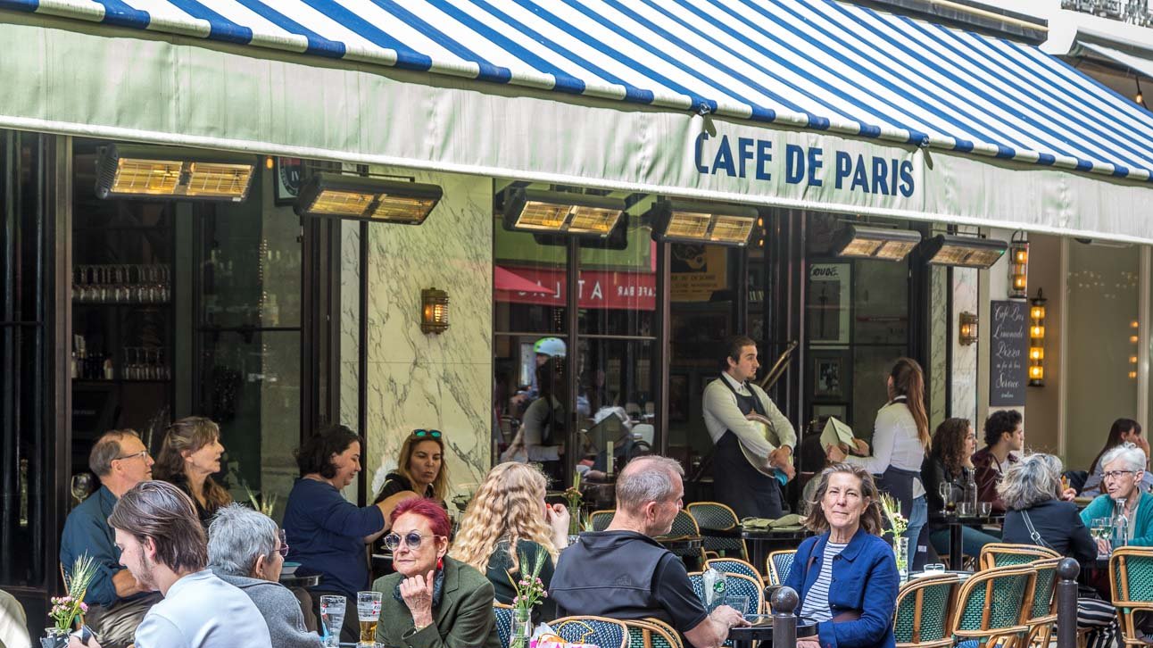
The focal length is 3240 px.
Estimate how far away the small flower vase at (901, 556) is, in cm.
1527.5
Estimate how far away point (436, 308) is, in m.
19.831
